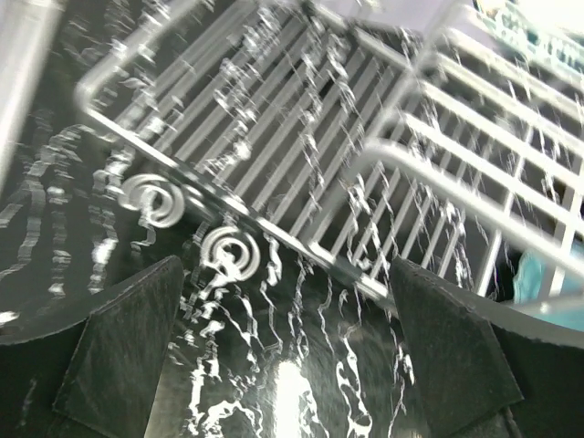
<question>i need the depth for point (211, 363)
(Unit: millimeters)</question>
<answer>approx. 349 mm</answer>
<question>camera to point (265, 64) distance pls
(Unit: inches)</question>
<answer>approx. 19.4 in</answer>
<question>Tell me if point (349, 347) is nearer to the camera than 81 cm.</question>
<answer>yes</answer>
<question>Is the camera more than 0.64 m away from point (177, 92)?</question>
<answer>no</answer>
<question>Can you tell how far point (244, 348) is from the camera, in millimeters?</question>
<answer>approx. 360 mm</answer>
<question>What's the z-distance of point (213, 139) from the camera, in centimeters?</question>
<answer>approx. 43.4 cm</answer>
